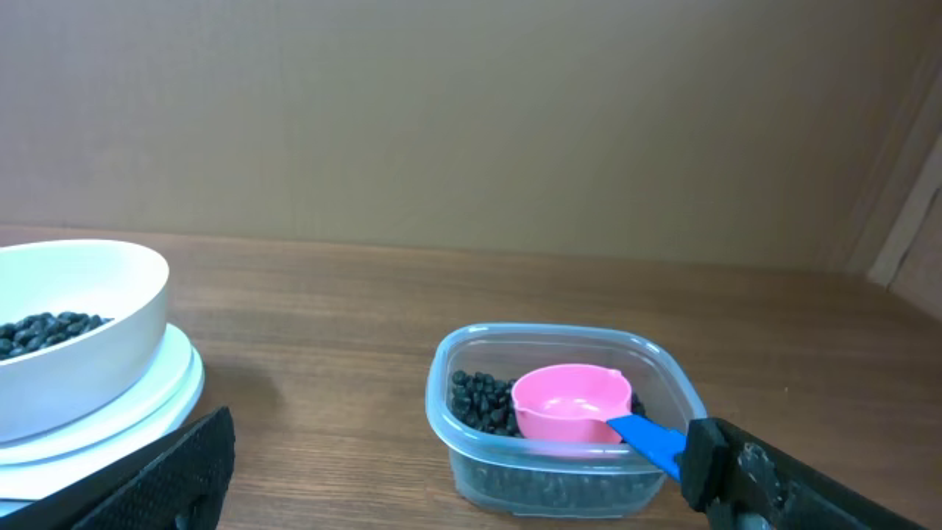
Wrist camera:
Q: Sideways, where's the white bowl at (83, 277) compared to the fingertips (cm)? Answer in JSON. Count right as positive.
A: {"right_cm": -29.4}
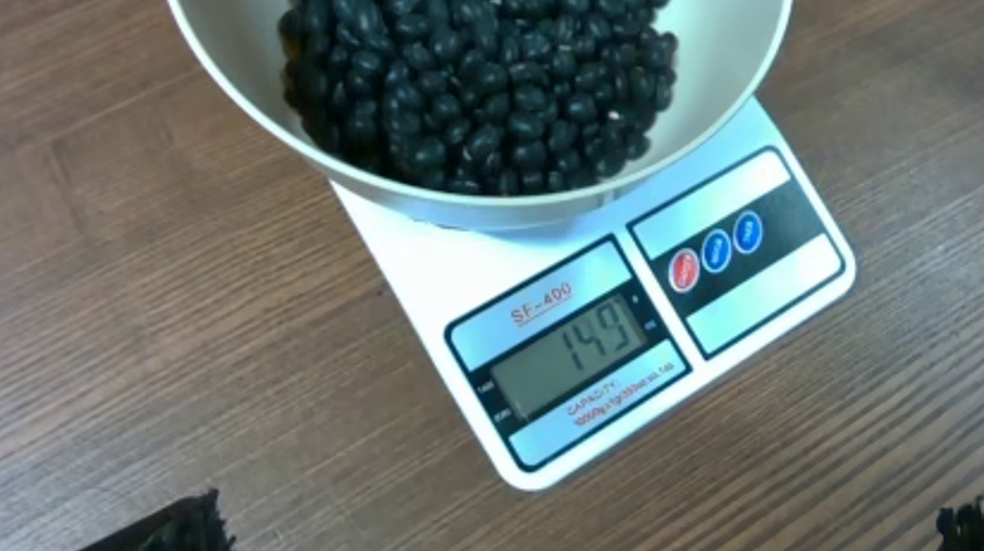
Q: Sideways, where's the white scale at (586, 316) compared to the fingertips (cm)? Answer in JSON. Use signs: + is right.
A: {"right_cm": -0.7}
